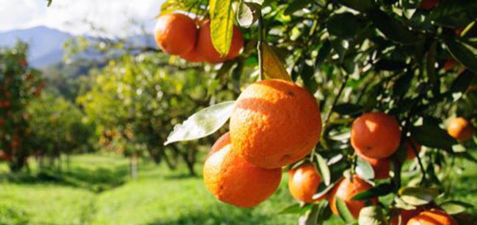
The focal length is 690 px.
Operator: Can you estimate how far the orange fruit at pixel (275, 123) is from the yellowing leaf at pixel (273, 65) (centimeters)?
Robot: 6.8 centimeters.
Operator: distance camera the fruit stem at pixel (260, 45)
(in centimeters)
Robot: 54.7 centimeters.
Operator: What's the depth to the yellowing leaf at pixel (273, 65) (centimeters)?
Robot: 57.1 centimeters.
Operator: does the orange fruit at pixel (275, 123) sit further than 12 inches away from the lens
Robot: Yes.
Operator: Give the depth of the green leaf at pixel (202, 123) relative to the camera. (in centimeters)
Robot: 55.9 centimeters.
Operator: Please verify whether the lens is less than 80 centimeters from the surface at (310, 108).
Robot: Yes.
